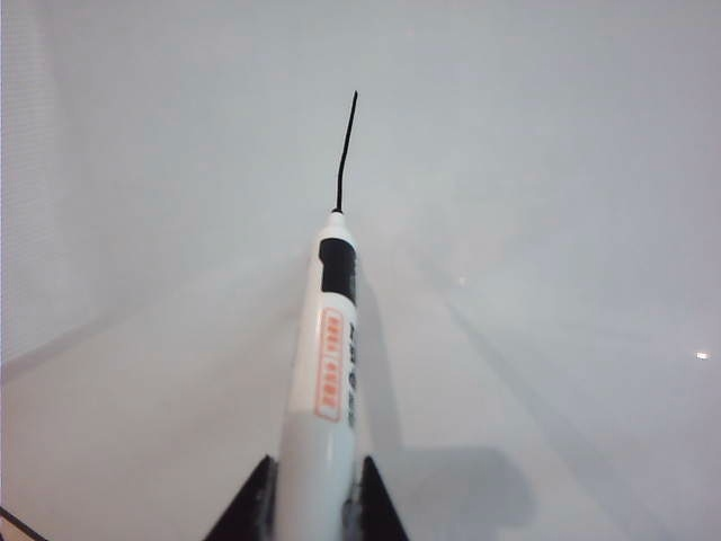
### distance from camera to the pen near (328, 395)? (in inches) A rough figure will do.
About 4 inches.

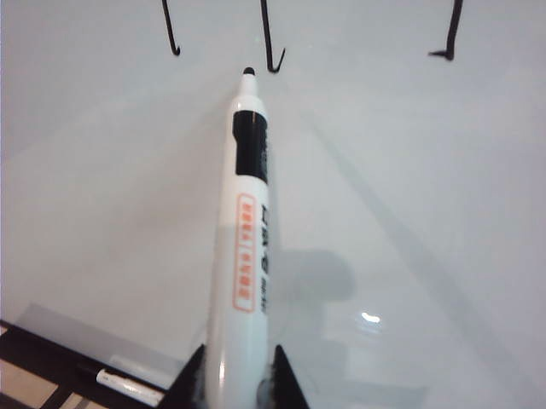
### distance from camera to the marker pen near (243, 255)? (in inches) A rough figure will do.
About 4 inches.

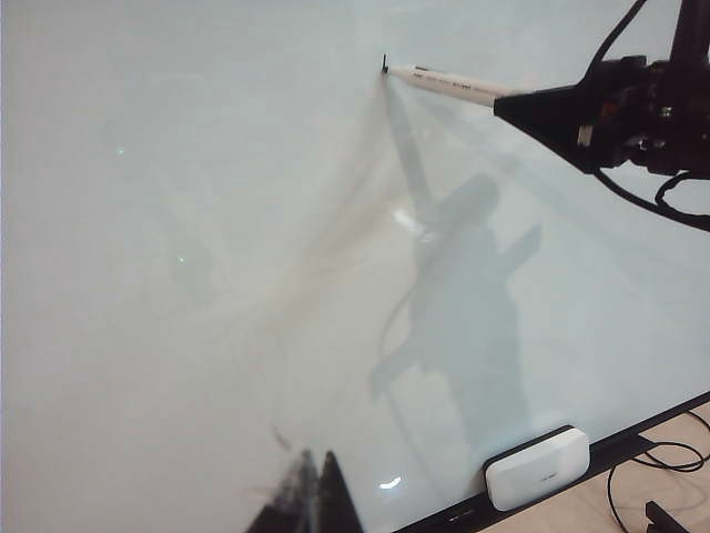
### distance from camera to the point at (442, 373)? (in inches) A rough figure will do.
About 21 inches.

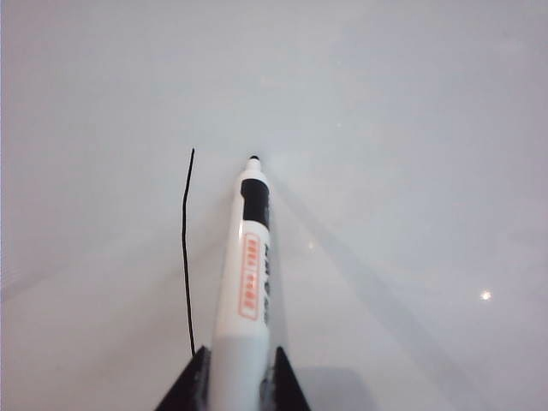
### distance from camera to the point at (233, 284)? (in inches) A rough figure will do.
About 4 inches.

